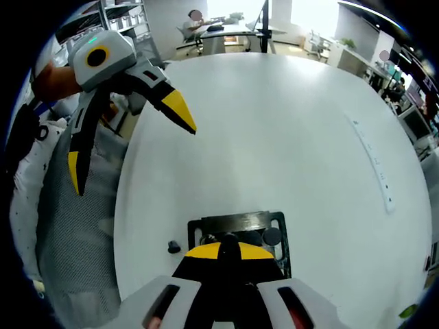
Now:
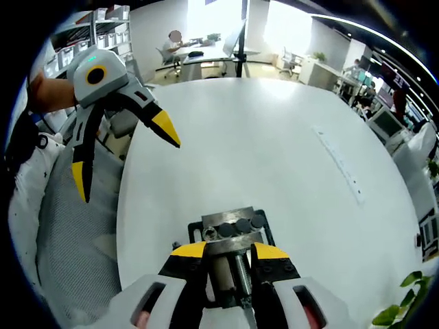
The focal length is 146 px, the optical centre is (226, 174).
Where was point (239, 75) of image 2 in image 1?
[264, 51]
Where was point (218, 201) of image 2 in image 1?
[230, 197]
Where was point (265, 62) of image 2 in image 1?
[291, 43]
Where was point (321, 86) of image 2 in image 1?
[350, 73]
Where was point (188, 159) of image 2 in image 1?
[199, 141]
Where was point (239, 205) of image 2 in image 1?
[255, 203]
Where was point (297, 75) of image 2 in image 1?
[325, 59]
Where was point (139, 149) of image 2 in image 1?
[146, 128]
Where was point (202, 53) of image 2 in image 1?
[222, 28]
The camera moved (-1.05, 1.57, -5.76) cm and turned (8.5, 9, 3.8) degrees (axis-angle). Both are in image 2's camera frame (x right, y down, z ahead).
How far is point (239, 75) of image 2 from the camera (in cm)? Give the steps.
In image 1: (264, 51)
Lens distortion: too large to triangulate
Estimated depth ≈ 76.4 cm
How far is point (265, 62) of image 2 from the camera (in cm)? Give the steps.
In image 1: (291, 43)
Lens distortion: too large to triangulate
Estimated depth ≈ 346.8 cm
